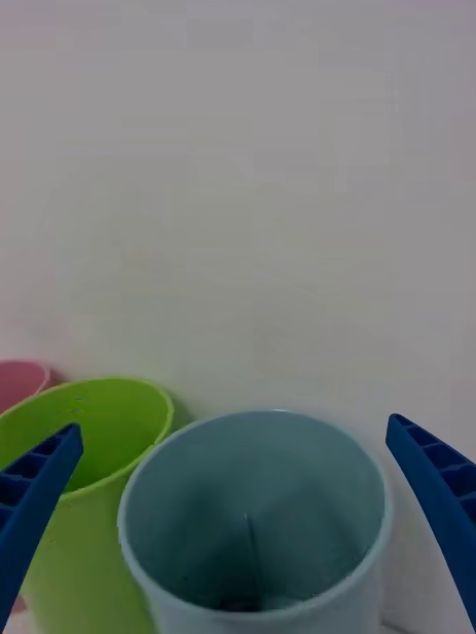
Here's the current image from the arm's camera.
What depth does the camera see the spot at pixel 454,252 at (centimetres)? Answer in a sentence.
Seen from the camera, the spot at pixel 454,252 lies at a depth of 23.6 cm.
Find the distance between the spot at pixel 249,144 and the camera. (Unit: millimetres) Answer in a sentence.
From the viewpoint of this photo, the spot at pixel 249,144 is 269 mm away.
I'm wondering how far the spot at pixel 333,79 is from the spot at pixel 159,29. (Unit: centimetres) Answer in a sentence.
distance from the spot at pixel 159,29 to the spot at pixel 333,79 is roughly 12.7 cm
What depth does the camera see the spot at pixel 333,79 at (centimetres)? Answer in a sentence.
In camera coordinates, the spot at pixel 333,79 has a depth of 23.5 cm.
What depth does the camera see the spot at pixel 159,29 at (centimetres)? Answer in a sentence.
The range from the camera to the spot at pixel 159,29 is 26.9 cm.
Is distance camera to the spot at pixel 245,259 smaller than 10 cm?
no
